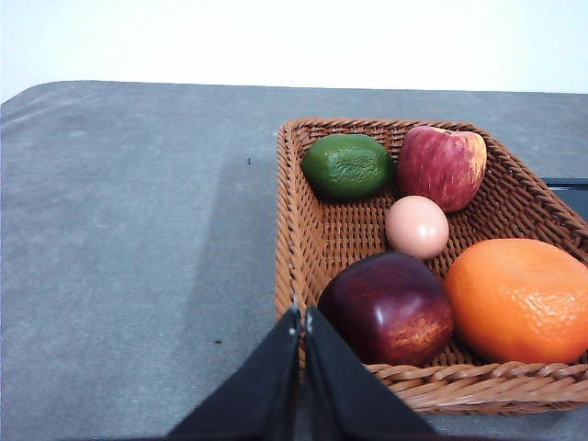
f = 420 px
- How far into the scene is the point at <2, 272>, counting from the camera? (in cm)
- Around 30.0 centimeters.
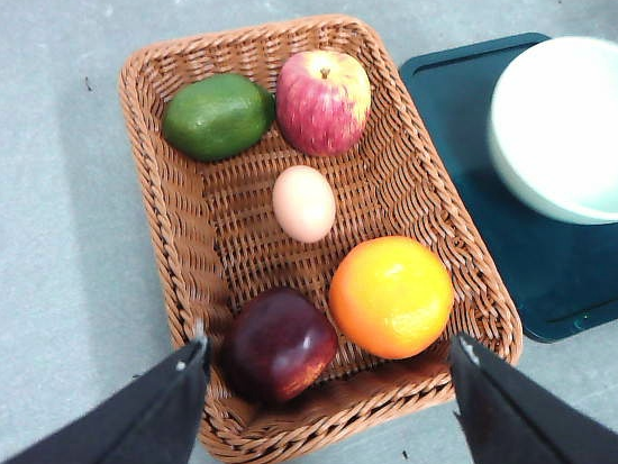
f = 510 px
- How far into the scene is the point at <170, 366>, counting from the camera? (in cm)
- Around 10.9 centimeters.
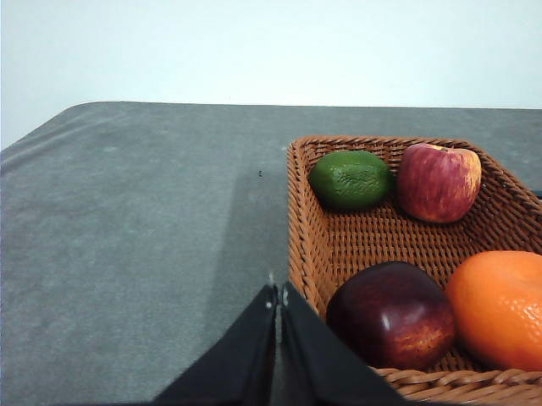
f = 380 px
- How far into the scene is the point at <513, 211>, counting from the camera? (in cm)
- Around 31.4 centimeters.
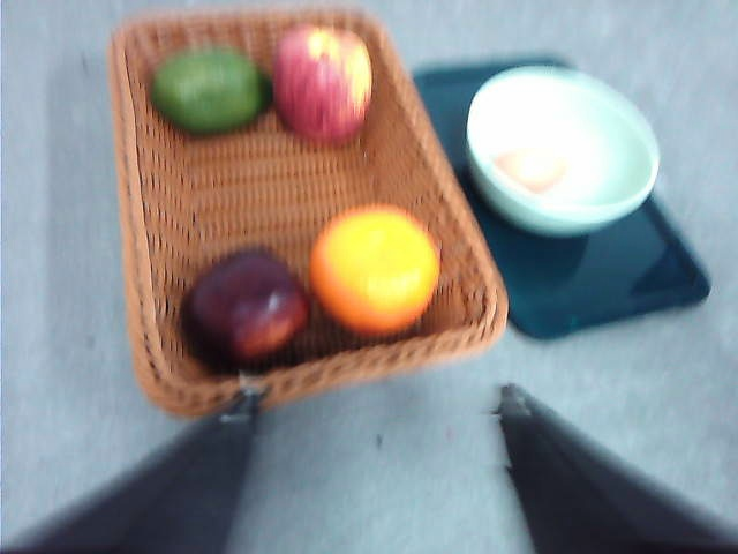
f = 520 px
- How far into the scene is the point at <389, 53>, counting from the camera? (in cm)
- Around 38.5 centimeters.
